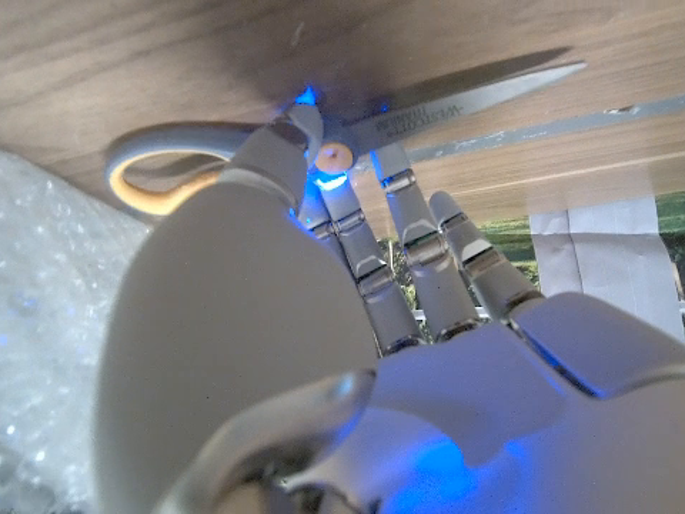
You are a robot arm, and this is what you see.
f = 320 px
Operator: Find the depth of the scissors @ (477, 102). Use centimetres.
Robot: 13.3
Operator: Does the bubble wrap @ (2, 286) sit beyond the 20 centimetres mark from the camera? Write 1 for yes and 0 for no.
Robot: 0
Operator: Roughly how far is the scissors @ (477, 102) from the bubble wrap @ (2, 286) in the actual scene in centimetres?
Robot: 18.5
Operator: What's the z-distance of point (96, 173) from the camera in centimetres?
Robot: 17.0
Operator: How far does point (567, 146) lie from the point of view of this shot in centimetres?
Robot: 19.3
